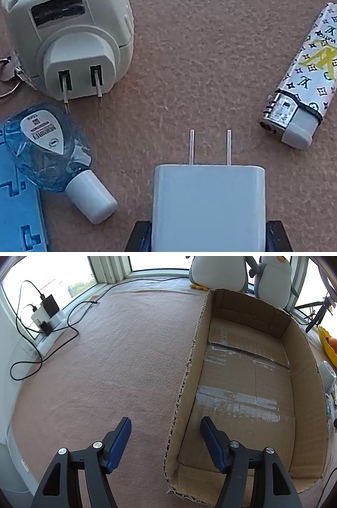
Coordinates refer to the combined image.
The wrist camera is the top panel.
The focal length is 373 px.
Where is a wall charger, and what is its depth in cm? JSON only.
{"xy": [207, 240], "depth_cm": 10.5}
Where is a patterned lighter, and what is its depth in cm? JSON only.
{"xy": [314, 74], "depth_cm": 15.3}
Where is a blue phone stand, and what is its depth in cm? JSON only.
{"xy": [3, 217], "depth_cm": 13.0}
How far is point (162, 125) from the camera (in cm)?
15.4
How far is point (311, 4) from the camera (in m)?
0.186
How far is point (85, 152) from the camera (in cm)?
14.1
